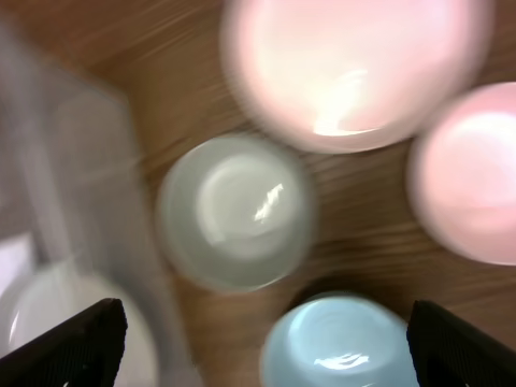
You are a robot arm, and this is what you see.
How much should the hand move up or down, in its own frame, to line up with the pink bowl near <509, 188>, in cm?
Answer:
In the end effector's frame, the vertical correction needed to align with the pink bowl near <509, 188> is 3.5 cm down.
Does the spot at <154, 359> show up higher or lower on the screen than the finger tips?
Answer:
The spot at <154, 359> is lower in the photo.
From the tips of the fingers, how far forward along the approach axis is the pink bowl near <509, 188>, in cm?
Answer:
Roughly 17.0 cm.
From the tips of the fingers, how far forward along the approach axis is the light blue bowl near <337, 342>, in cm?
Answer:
Roughly 14.9 cm.
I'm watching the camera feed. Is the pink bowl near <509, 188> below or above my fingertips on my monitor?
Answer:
The pink bowl near <509, 188> appears above the fingertips in the shot.
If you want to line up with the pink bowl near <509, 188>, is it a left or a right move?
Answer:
Confirmed: right.
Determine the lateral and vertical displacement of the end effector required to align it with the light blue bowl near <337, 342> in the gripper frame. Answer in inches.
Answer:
Move the gripper 2.5 in right and 6.8 in down.
